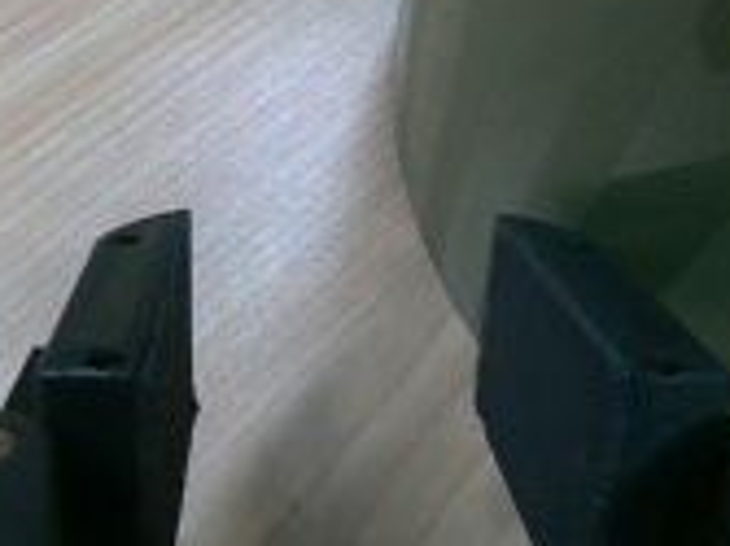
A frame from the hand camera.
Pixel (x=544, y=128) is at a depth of 9.5 cm.
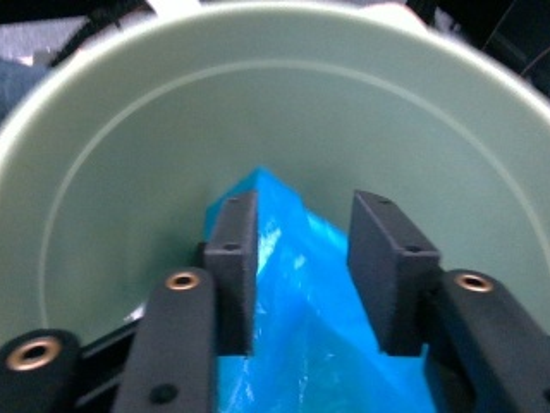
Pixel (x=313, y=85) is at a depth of 18.6 cm.
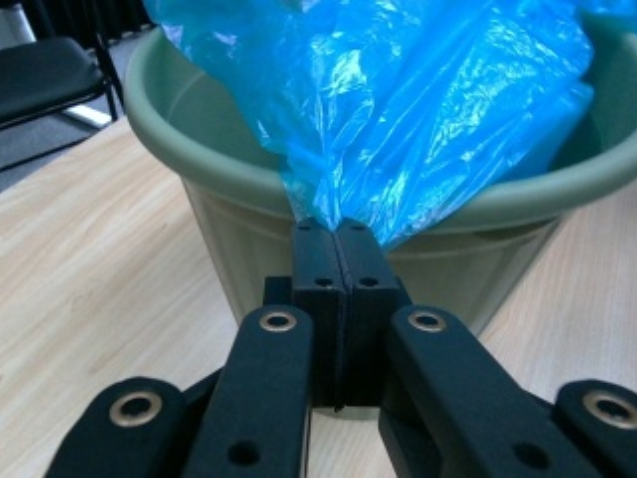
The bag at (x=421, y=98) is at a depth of 13.0 cm.
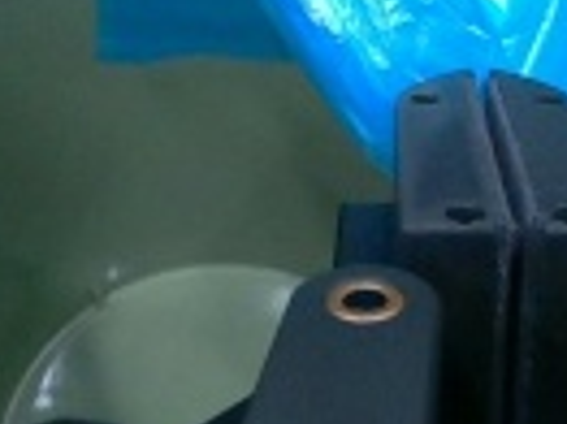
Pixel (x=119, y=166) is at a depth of 33.3 cm.
